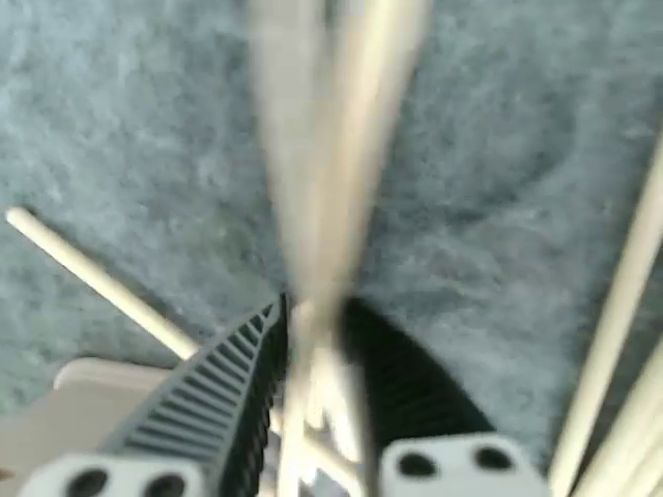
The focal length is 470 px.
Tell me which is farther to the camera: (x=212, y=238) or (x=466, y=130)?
(x=212, y=238)

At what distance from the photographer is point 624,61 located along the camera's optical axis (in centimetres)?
9.5

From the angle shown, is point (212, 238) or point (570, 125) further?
point (212, 238)

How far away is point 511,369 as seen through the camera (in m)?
0.128

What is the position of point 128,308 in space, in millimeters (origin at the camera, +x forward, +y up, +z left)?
(148, -18, 64)

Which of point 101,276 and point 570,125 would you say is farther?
point 101,276

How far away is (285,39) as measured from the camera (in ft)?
0.371

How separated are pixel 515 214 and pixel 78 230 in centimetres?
12.7

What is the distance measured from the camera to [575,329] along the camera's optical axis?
0.120 metres

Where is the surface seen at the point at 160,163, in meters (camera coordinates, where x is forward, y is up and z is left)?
(0.132, 0.025, 0.048)

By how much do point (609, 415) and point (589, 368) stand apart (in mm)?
17

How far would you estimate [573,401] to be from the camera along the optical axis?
0.127m

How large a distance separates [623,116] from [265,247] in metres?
0.093

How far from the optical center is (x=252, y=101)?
0.395 feet

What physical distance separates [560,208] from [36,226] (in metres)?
0.150

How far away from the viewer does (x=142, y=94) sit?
126 millimetres

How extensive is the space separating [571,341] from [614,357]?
0.034 ft

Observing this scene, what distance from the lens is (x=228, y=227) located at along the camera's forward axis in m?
0.135

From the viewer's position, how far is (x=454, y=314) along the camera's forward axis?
12.5 centimetres

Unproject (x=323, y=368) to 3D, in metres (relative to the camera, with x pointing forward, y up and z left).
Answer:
(0.135, -0.034, 0.002)

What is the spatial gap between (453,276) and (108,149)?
0.102 metres
